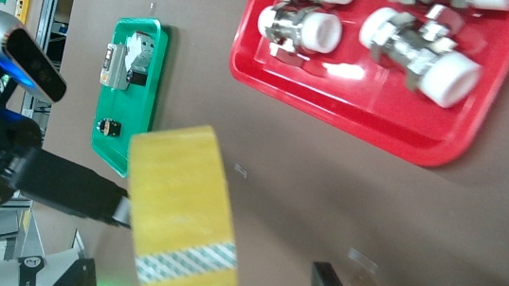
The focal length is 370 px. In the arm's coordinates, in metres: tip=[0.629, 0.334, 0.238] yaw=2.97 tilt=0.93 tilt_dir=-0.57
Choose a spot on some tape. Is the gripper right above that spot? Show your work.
Tape: pixel (184, 240)
Going straight down, the gripper lands at: (434, 237)
Error right in the picture: about -0.023 m
Error up in the picture: about 0.011 m
Picture right, in the arm's axes = (cos(yaw), sin(yaw)) = (cos(2.97), sin(2.97)) = (-0.985, 0.171)
Picture up, in the arm's axes = (-sin(yaw), cos(yaw)) = (-0.171, -0.985)
Move = error right * picture right + error up * picture up = -0.023 * (-0.985, 0.171) + 0.011 * (-0.171, -0.985) = (0.021, -0.015) m
Target = tip + move = (0.629, 0.334) + (0.021, -0.015) = (0.650, 0.319) m
Length of the move = sqrt(0.021^2 + (-0.015)^2) = 0.026 m
Lined up (within 0.02 m)? 0.026 >= 0.02, so no
